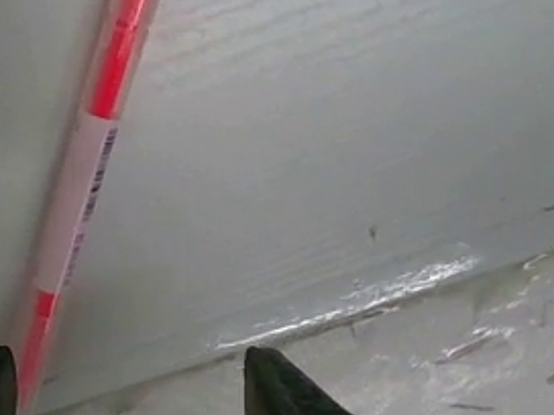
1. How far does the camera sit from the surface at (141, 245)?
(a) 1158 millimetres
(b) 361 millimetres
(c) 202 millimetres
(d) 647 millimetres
c
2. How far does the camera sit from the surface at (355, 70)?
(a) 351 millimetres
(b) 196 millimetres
b
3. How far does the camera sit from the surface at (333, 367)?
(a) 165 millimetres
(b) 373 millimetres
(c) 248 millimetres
c
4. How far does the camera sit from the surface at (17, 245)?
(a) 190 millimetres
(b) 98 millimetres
a
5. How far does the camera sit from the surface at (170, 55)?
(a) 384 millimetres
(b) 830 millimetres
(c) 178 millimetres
c
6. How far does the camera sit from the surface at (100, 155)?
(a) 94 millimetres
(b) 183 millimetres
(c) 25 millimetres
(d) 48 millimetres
b
